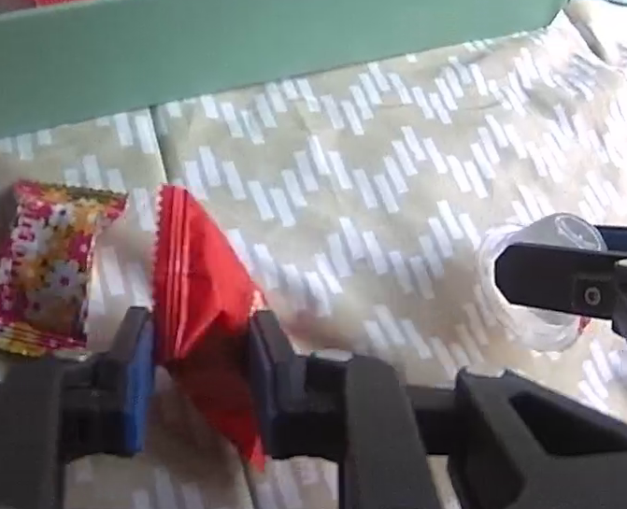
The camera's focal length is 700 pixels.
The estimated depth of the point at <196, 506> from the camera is 18cm.
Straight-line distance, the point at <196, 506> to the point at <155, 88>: 14cm.
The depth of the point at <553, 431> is 9cm.
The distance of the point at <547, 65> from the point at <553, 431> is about 26cm.
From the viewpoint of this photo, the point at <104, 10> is 18cm away.
